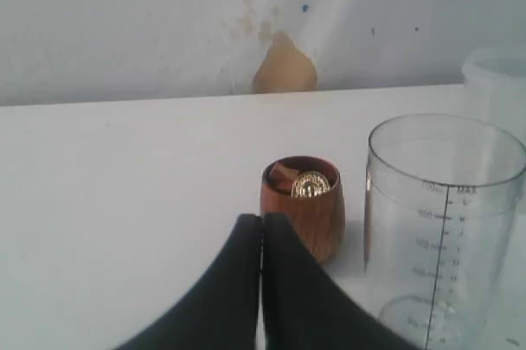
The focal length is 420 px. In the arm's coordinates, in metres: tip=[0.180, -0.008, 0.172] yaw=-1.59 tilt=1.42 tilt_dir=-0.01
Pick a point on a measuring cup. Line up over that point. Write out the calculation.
Measuring cup: pixel (444, 221)
Going straight down, the gripper lands: below the image
Offset right in the image ≈ 0.098 m
Offset up in the image ≈ 0.090 m
Image right, in the arm's axes = (cos(yaw), sin(yaw)) = (cos(-1.59), sin(-1.59)) = (-0.019, -1.000)
Image up, in the arm's axes = (-sin(yaw), cos(yaw)) = (1.000, -0.019)
Move = offset right · image right + offset up · image up = 0.098 · (-0.019, -1.000) + 0.090 · (1.000, -0.019) = (0.088, -0.100) m
New position = tip + move = (0.180, -0.008) + (0.088, -0.100) = (0.268, -0.108) m
Length of the move = √(0.088² + (-0.100)²) = 0.133 m
Lined up to begin with (within 0.02 m)? 0.133 ≥ 0.02, so no
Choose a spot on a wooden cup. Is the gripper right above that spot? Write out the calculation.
Wooden cup: pixel (301, 208)
Going straight down, the gripper lands: below the image
Offset right in the image ≈ 0.029 m
Offset up in the image ≈ 0.175 m
Image right, in the arm's axes = (cos(yaw), sin(yaw)) = (cos(-1.59), sin(-1.59)) = (-0.019, -1.000)
Image up, in the arm's axes = (-sin(yaw), cos(yaw)) = (1.000, -0.019)
Move = offset right · image right + offset up · image up = 0.029 · (-0.019, -1.000) + 0.175 · (1.000, -0.019) = (0.174, -0.032) m
New position = tip + move = (0.180, -0.008) + (0.174, -0.032) = (0.354, -0.040) m
Length of the move = √(0.174² + (-0.032)²) = 0.177 m
Lined up (within 0.02 m)? 0.177 ≥ 0.02, so no
